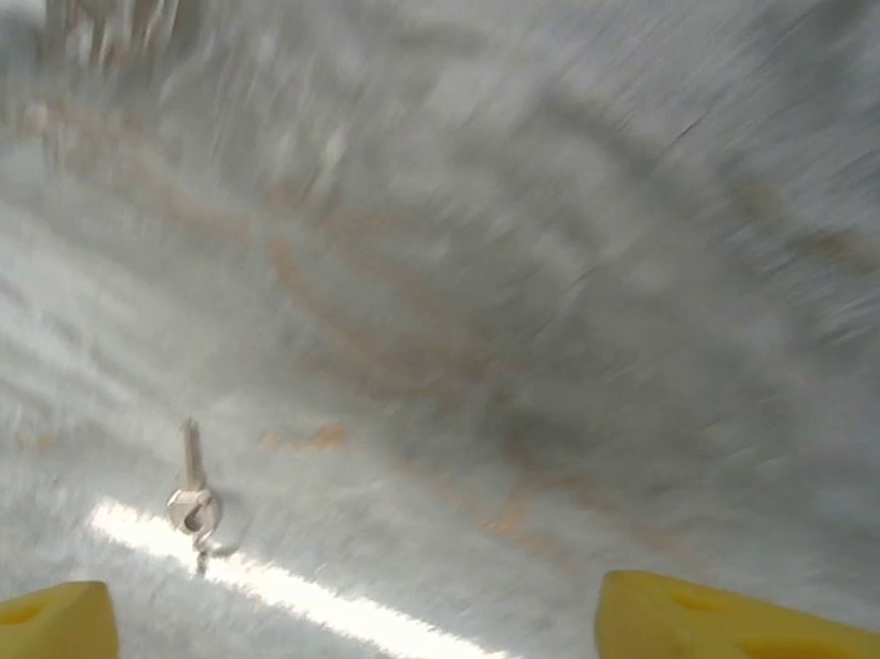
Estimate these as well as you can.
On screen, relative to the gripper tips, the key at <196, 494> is higher.
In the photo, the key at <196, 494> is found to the left of the gripper.
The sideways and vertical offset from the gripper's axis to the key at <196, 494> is 1.6 inches left and 1.3 inches down.
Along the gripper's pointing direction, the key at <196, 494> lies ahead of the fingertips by 2.8 inches.
